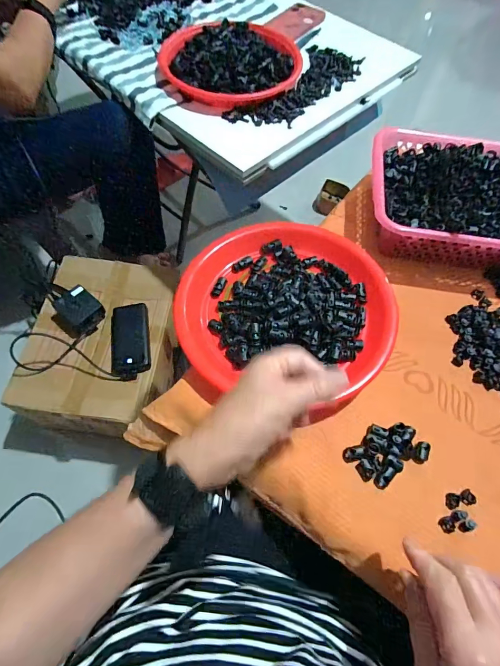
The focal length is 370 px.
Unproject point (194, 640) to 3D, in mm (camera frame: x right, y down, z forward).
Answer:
(-48, 265, 314)

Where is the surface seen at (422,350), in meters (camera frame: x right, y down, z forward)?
(0.220, 0.022, 0.466)

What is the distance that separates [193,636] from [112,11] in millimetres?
1070

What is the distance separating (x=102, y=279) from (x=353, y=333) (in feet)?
2.107

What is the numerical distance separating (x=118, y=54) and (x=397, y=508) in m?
0.908

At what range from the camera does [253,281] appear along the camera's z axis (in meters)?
0.472

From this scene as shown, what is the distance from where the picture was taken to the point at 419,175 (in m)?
0.538

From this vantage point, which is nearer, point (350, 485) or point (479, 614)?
point (479, 614)

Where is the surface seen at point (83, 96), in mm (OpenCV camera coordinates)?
(-710, -1007, 1593)

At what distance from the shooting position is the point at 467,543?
364 millimetres

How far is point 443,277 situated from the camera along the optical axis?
0.514 meters

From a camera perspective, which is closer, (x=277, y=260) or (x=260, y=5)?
(x=277, y=260)

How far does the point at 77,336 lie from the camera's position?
79.5 cm

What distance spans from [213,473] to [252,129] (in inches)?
22.89

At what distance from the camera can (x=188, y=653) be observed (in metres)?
0.306

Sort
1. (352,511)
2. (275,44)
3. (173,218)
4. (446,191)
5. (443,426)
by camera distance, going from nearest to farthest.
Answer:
(352,511) → (443,426) → (446,191) → (275,44) → (173,218)

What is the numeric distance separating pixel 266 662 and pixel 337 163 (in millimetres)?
1293

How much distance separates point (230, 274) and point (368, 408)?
0.786ft

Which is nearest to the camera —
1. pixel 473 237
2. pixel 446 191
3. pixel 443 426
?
pixel 443 426

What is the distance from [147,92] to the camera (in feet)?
2.153

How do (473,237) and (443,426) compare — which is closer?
(443,426)

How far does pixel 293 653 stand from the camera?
0.307 metres

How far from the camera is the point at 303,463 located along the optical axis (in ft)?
1.268
